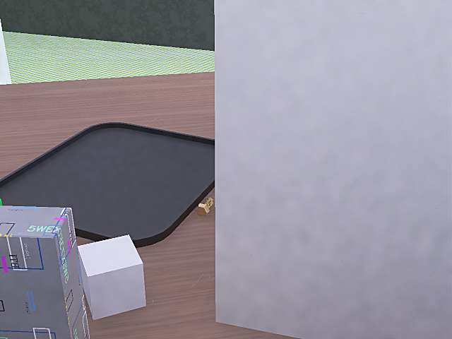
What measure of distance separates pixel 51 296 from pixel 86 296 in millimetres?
179

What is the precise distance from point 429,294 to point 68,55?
3.615 meters

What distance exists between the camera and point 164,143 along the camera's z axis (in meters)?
0.929

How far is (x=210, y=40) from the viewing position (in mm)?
3856

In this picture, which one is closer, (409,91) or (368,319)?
(409,91)

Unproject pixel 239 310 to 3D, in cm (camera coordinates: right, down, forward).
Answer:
(1.3, 13.6, 54.4)

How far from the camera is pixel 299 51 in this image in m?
0.416

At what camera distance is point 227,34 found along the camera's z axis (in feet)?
1.394

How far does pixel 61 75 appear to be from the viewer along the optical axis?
11.121 ft

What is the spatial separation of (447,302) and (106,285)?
313 mm

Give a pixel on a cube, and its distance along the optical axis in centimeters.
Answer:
[111,276], 54.6 centimeters

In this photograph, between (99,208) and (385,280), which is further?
(99,208)

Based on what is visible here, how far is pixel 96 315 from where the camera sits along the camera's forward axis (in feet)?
1.834

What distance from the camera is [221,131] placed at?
46.3 cm

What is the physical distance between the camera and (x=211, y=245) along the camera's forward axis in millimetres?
676

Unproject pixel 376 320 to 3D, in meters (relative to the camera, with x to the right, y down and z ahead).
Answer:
(0.135, 0.136, 0.506)

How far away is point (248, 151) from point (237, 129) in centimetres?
2.1

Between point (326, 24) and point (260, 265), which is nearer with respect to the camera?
point (326, 24)
